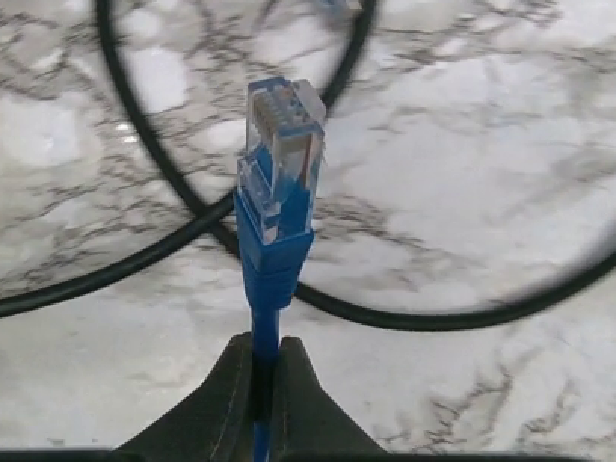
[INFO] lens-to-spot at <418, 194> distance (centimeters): 21.1
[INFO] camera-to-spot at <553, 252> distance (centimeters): 21.6
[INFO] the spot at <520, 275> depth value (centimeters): 21.7
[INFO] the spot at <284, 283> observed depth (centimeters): 10.2
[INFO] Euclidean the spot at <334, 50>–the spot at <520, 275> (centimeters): 10.4
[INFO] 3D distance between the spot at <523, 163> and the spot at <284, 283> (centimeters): 13.9
